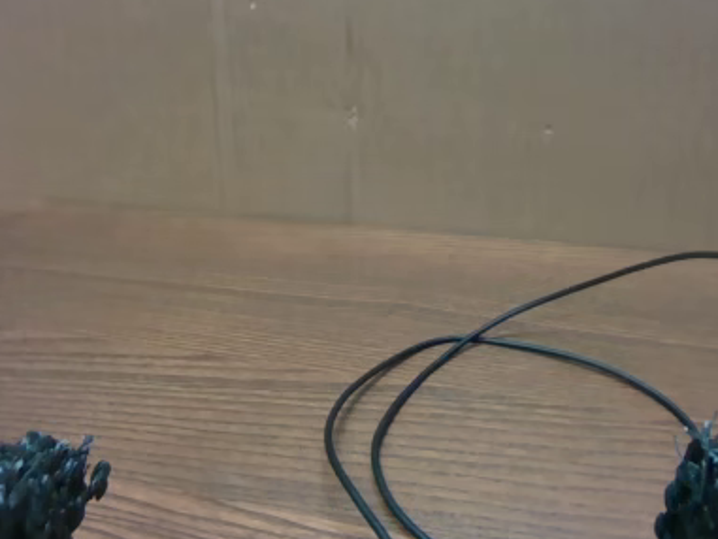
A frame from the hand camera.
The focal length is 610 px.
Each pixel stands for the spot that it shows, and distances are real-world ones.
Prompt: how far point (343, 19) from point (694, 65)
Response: about 32.3cm

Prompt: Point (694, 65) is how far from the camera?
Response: about 52.1cm

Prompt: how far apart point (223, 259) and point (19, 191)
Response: about 34.2cm

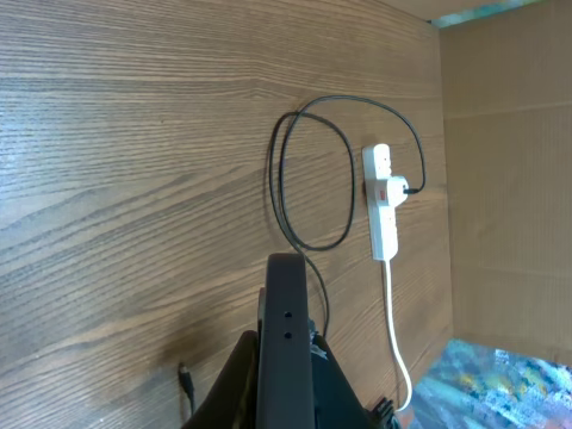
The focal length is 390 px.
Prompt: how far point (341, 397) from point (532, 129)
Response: about 97.1cm

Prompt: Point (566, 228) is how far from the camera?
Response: about 83.8cm

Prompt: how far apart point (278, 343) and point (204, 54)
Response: about 41.4cm

